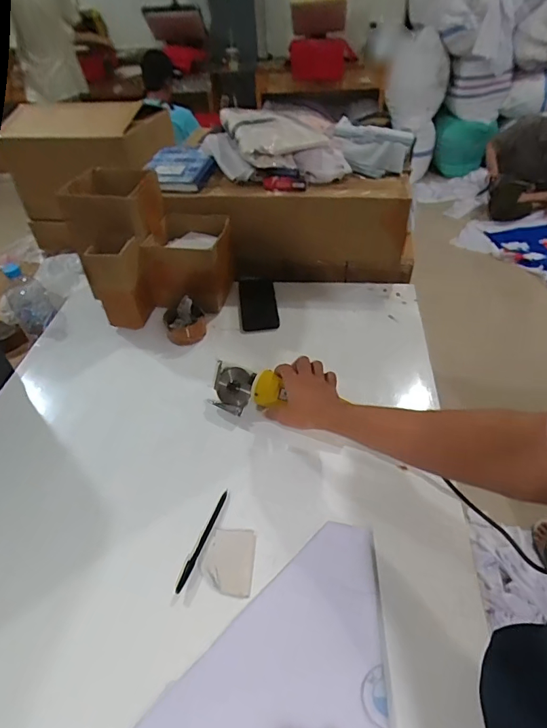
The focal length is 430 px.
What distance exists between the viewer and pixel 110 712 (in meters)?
0.508

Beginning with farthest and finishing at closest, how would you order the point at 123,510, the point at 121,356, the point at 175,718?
the point at 121,356 > the point at 123,510 > the point at 175,718

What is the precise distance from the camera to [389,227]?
0.923 meters

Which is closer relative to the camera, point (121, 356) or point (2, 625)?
point (2, 625)

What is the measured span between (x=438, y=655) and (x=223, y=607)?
248 mm

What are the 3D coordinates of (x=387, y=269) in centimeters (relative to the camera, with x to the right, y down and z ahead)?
(26.1, -21.6, 99.0)

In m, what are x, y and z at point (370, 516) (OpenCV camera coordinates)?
(0.133, 0.208, 0.592)

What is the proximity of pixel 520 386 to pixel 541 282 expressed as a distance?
645 millimetres

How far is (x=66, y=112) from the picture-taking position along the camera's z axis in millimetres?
1562

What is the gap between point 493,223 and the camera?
249.2cm

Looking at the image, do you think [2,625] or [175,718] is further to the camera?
[2,625]

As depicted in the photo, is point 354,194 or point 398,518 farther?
point 354,194

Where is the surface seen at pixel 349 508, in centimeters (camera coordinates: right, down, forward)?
(10.7, 20.3, 61.0)

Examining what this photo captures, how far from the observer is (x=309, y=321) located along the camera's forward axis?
0.886 metres

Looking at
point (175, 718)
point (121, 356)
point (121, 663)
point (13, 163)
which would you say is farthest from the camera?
point (13, 163)

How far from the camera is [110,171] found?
0.920 meters

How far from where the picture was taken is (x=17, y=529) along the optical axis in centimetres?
62.2

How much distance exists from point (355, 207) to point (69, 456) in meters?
0.721

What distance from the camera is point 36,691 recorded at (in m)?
0.519

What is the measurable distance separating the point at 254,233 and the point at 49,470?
653 millimetres

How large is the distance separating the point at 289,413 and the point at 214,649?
0.986 ft

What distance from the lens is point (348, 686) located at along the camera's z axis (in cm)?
45.9

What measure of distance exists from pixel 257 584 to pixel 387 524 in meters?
0.196
